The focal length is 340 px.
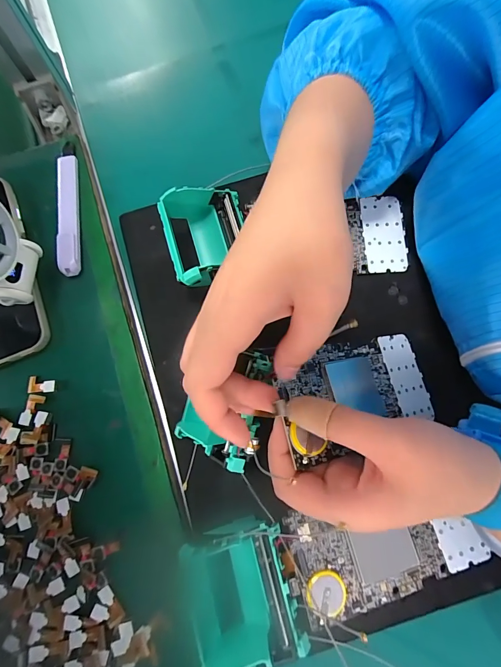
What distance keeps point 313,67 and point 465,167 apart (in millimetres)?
109

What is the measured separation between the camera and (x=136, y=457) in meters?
0.236

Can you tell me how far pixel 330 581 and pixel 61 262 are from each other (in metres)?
0.293

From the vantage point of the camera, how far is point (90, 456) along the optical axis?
0.237 metres

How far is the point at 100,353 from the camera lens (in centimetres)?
25.6

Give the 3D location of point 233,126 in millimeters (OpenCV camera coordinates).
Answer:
(-21, -253, 408)

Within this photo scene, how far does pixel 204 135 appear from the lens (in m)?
0.420

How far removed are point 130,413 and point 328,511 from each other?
151 mm

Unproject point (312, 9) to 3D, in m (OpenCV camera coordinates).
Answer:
(0.044, -0.230, 0.238)

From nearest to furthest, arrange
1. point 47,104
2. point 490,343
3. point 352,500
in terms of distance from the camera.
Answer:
point 352,500
point 490,343
point 47,104

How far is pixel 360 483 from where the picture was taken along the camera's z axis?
0.537 ft

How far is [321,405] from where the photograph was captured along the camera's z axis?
0.171m

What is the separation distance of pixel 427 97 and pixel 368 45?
0.050m

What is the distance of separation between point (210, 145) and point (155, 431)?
37.0cm

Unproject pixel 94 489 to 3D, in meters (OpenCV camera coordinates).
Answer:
(-0.107, 0.107, 0.230)

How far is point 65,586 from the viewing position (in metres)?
0.216

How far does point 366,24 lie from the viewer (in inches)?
7.54

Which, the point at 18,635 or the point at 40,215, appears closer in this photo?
the point at 18,635

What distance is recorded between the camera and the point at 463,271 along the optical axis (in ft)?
0.716

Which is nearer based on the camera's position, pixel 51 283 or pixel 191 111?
pixel 51 283

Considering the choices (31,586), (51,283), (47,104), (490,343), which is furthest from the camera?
(47,104)

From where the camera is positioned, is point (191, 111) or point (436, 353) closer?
point (436, 353)

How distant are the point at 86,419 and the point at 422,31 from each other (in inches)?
12.41
